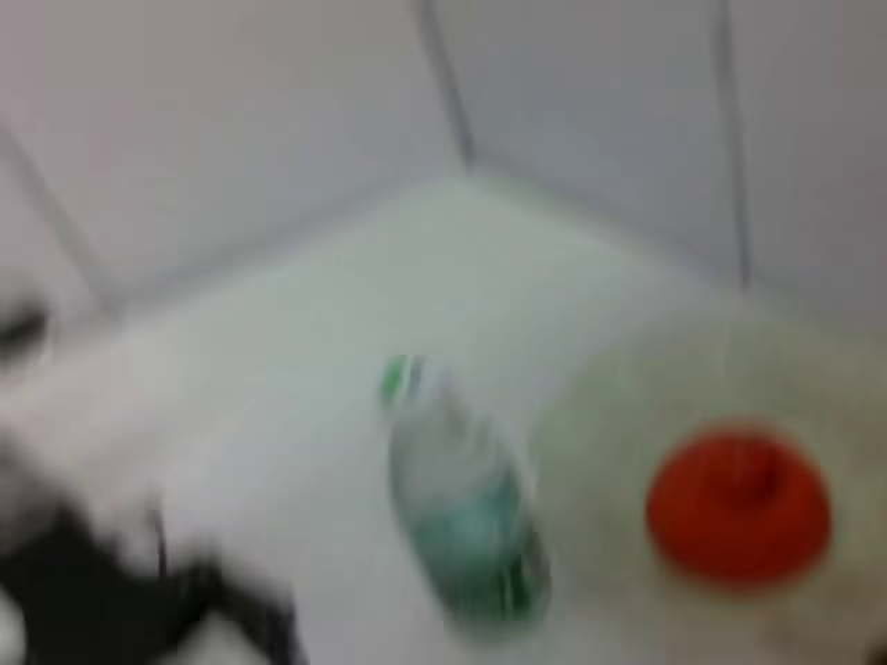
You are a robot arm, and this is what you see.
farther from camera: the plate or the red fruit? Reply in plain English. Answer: The plate is further away.
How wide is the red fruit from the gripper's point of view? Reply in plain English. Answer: 8 cm wide.
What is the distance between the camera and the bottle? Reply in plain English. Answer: Estimated at 35 cm.
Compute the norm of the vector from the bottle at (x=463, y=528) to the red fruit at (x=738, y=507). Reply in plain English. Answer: Around 13 cm, point to point.
